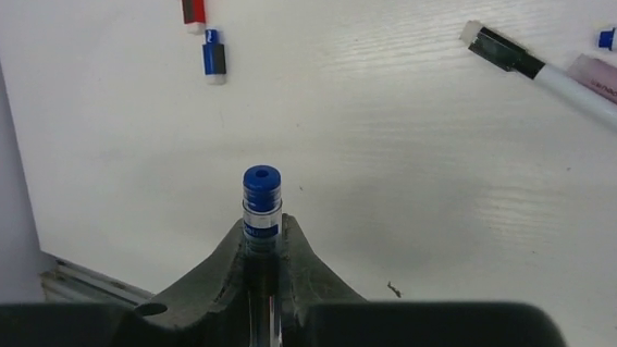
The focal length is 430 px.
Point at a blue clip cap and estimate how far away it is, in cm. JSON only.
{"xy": [261, 178], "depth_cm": 11.1}
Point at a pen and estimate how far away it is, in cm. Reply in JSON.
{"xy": [493, 47], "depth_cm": 20.5}
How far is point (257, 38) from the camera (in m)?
0.303
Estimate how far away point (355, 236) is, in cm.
28.3
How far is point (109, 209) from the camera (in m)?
0.460
